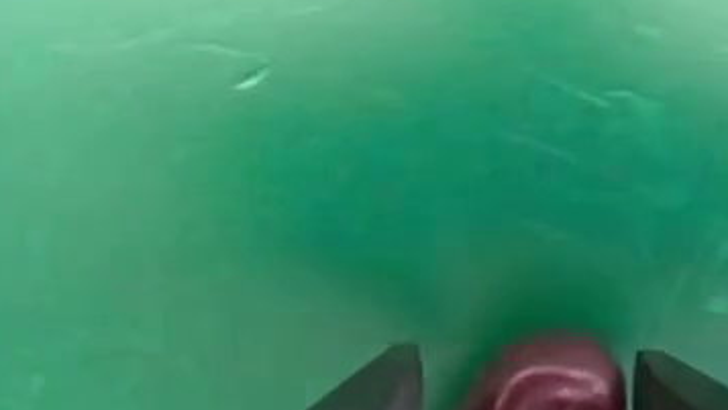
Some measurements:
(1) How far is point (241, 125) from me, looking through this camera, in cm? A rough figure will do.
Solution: It's about 11cm away.
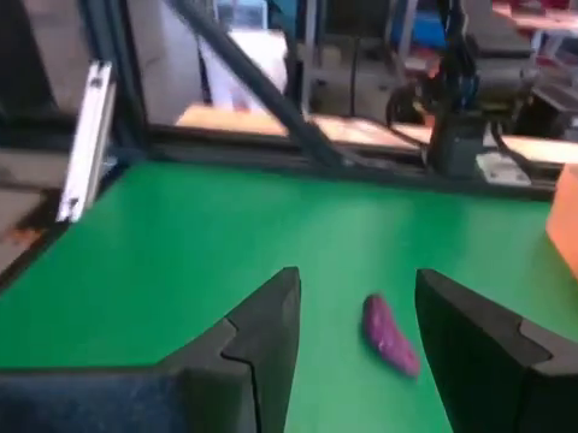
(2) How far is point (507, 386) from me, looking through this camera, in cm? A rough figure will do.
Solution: It's about 6cm away.
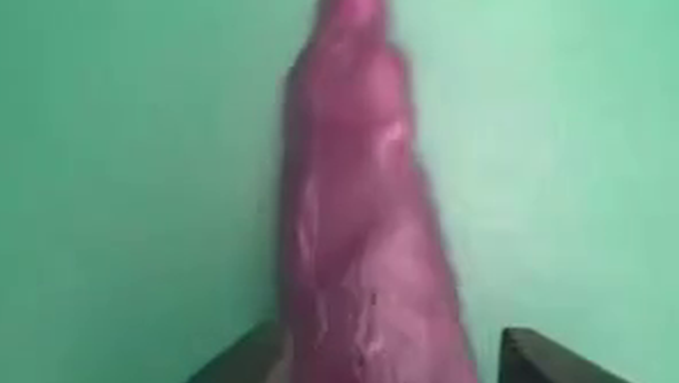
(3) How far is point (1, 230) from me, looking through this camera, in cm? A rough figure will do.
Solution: It's about 15cm away.
